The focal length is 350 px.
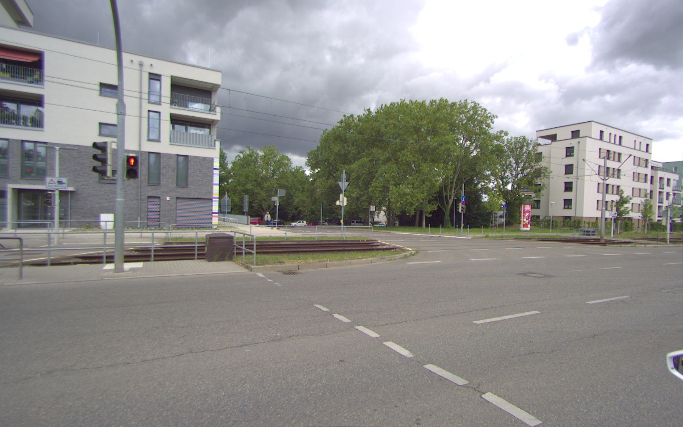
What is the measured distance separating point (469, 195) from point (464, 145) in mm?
14579

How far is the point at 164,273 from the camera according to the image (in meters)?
8.37

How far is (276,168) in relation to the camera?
7722cm

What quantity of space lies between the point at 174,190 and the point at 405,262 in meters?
23.6

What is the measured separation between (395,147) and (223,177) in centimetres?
4613

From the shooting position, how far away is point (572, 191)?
5936cm

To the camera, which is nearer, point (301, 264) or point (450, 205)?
point (301, 264)

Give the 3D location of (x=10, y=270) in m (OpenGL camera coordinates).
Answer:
(-8.02, -1.25, -8.43)

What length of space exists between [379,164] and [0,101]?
3646 centimetres

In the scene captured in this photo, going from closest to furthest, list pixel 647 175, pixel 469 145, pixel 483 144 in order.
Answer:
pixel 483 144
pixel 469 145
pixel 647 175

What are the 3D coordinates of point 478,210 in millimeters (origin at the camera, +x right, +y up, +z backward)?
(23232, 932, -60330)

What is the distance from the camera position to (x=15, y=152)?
23.8 metres

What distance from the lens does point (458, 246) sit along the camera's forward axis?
729 inches

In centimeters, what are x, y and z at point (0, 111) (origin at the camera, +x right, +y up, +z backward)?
(-2313, 676, -2357)

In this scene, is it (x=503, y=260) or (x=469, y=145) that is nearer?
(x=503, y=260)

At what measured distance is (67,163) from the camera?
25213 millimetres

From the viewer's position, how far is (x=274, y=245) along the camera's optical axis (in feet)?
58.3

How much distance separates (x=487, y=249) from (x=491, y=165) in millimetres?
39189

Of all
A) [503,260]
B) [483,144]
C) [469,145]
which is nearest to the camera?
[503,260]

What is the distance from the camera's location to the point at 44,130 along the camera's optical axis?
80.3 ft

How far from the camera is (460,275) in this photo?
8.96 meters

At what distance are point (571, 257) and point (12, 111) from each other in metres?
34.2

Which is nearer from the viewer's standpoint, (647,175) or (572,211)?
(572,211)
